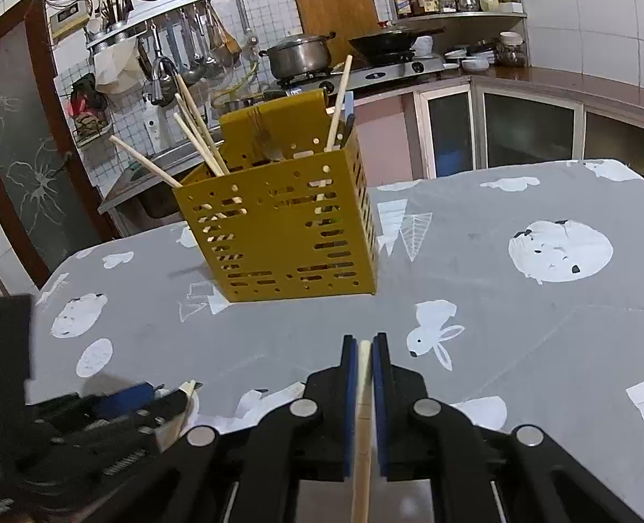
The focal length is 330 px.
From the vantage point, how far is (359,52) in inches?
50.50

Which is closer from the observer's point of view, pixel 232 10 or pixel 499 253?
pixel 499 253

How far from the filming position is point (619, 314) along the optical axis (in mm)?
178

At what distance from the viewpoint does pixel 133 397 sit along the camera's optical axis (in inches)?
8.46

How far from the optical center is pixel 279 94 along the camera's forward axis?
3.652 ft

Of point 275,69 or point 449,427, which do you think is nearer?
point 449,427

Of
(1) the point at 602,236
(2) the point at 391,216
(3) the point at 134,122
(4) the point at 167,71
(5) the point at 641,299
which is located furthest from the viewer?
(3) the point at 134,122

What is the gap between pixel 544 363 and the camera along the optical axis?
0.585 feet

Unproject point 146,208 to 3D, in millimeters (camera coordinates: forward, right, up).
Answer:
(1063, -632, 184)

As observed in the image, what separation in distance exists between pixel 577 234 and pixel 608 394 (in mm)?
183

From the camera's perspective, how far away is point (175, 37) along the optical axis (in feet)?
3.66

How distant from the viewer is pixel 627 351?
15.4 cm

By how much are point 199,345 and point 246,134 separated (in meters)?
0.20

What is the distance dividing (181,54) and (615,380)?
1644 mm

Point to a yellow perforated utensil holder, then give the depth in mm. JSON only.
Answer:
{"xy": [279, 237], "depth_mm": 269}

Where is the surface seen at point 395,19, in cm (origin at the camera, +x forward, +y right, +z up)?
(146.2, 36.5, 135.1)

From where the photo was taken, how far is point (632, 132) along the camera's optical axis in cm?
65.3

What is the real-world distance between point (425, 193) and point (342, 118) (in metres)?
0.17

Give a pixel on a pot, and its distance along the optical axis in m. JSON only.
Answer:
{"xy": [297, 56], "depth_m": 1.086}

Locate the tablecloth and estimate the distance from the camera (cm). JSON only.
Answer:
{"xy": [551, 343], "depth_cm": 18.8}
